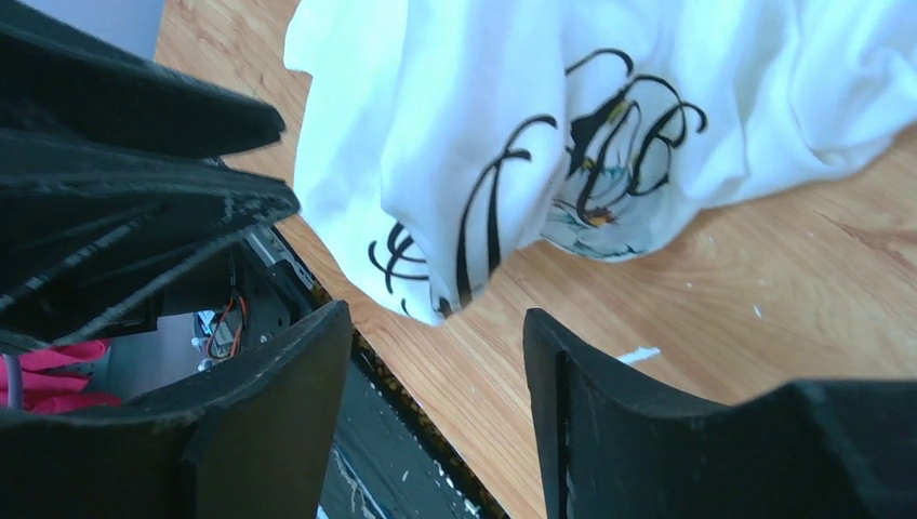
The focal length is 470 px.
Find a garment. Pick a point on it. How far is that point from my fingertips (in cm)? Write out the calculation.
Where the fingertips would meet: at (435, 313), depth ~ 14.9 cm
Garment: at (542, 130), depth ~ 12.5 cm
Forward = object depth - fingertip depth = 12.5 - 14.9 = -2.4 cm
Right of the fingertips ~ 3.0 cm
Down from the fingertips ~ -5.2 cm
Distance = sqrt(forward**2 + right**2 + down**2) = sqrt((-2.4)**2 + 3.0**2 + (-5.2)**2) = 6.5 cm
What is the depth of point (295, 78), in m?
0.341
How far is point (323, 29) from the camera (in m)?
0.300
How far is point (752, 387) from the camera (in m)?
0.172
